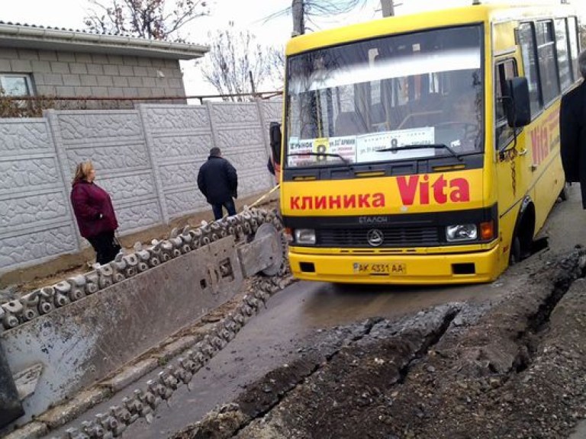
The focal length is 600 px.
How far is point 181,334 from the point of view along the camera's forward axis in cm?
499

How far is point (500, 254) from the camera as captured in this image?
5.86m

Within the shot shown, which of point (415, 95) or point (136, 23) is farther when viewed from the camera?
point (136, 23)

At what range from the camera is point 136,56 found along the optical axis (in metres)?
15.1

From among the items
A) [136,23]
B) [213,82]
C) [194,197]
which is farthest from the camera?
[213,82]

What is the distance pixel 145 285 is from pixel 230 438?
107 centimetres

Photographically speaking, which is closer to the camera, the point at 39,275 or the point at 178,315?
the point at 178,315

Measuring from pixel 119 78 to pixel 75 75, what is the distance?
4.14 feet

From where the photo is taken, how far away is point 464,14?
18.9ft

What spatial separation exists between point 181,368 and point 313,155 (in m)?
2.81

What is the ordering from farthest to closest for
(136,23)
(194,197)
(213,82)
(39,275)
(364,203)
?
(213,82), (136,23), (194,197), (39,275), (364,203)

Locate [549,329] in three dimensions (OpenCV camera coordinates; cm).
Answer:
(200, 86, 466)

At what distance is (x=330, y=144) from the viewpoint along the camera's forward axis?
20.3 ft

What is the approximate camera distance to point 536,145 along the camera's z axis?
7.27 m

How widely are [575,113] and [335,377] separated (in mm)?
3217

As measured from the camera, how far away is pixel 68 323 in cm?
315

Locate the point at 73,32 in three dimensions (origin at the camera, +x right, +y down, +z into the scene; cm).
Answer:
(-458, -391, 1250)

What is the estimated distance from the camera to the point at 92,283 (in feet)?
11.2

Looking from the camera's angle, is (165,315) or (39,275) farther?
(39,275)

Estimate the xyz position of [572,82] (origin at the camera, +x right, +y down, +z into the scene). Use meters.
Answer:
(4.66, -2.28, 9.98)

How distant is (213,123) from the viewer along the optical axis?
13.7 m

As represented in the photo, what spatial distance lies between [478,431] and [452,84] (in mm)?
3525

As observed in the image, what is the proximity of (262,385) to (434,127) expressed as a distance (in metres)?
2.99
